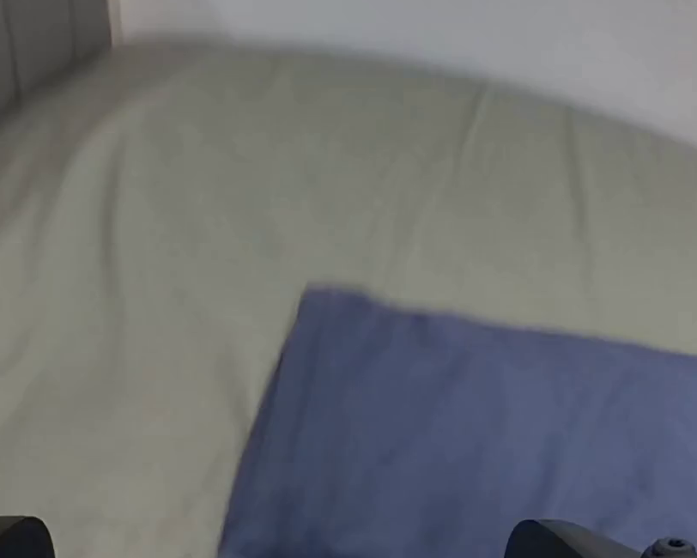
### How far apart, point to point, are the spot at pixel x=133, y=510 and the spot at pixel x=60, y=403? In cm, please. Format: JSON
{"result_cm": 8.8}

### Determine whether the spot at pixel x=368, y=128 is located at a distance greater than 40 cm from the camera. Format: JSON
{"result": true}

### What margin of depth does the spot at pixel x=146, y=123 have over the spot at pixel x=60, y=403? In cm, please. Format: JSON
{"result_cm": 28.6}

